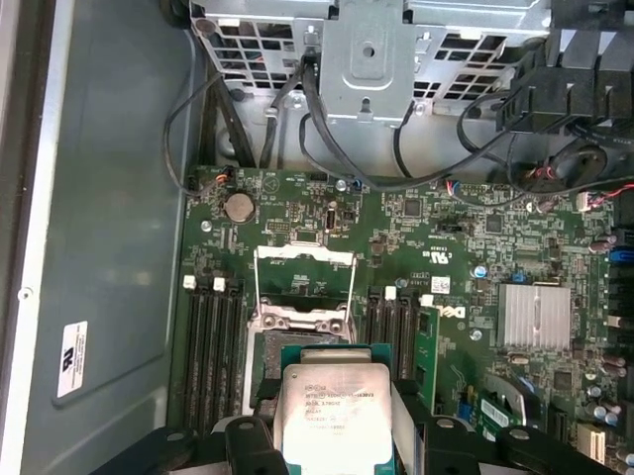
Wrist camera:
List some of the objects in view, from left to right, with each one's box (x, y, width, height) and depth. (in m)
black cable: [161, 72, 61, 125], 0.243 m
green motherboard: [168, 167, 448, 276], 0.272 m
black memory slot: [184, 293, 25, 135], 0.275 m
black cable: [205, 53, 52, 115], 0.295 m
black cable: [259, 69, 42, 100], 0.295 m
black cable: [302, 63, 205, 129], 0.214 m
silver metal bracket: [320, 0, 96, 125], 0.203 m
black memory slot: [365, 295, 14, 48], 0.270 m
black cable: [392, 101, 23, 77], 0.285 m
black memory slot: [398, 299, 20, 81], 0.269 m
black cable: [457, 91, 51, 76], 0.268 m
silver metal heatsink: [497, 284, 75, 66], 0.262 m
black cable: [568, 121, 66, 29], 0.211 m

